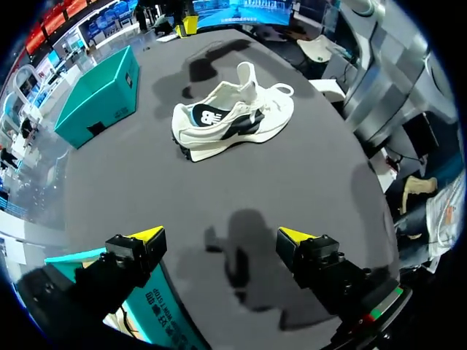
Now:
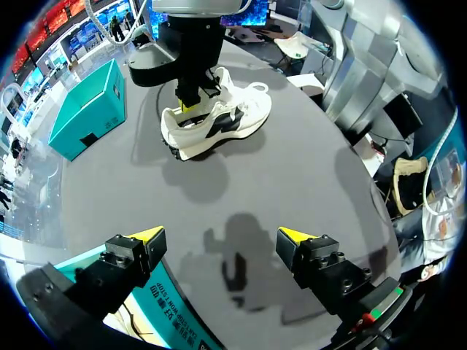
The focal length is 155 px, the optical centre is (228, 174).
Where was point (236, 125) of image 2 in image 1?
[254, 128]
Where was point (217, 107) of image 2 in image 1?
[237, 108]
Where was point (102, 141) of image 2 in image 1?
[110, 130]
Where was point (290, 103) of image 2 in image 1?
[312, 109]
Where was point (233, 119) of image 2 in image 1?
[252, 121]
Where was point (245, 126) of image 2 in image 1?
[264, 130]
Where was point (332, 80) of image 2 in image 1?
[354, 89]
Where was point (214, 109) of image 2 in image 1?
[233, 110]
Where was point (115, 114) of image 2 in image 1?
[125, 104]
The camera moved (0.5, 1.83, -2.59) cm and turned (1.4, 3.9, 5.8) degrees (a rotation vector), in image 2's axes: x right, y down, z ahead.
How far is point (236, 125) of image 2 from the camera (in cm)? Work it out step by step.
In image 1: (254, 128)
Lens distortion: small
Corrected for the turn = (254, 128) rotated by (-1.4, -3.9, -5.8) degrees = (239, 131)
Parallax in y = 131 - 125 = 6 px, too small to triangulate
Depth ≈ 33.9 cm
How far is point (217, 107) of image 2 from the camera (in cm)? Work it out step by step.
In image 1: (237, 108)
Lens distortion: small
Corrected for the turn = (237, 108) rotated by (-1.4, -3.9, -5.8) degrees = (220, 112)
Parallax in y = 112 - 107 = 5 px, too small to triangulate
Depth ≈ 27.7 cm
